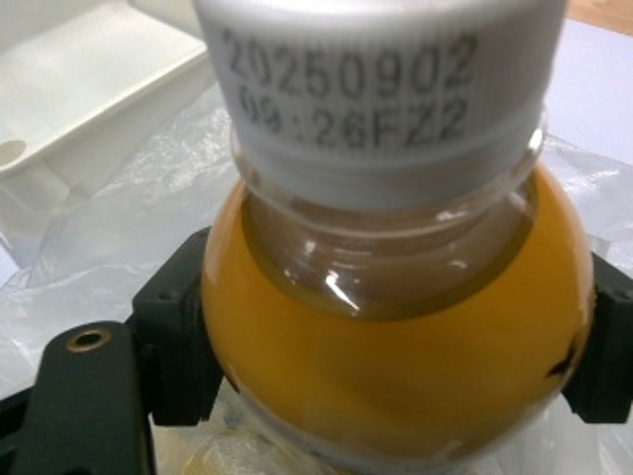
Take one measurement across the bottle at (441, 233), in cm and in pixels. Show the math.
Real span ≈ 6.7 cm
Edges: (211, 238), (581, 231)
Span in the image = sqrt((581 - 211)^2 + (238 - 231)^2) = 370 px
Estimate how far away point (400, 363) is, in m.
0.064
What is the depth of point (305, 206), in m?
0.060
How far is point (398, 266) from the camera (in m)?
0.064
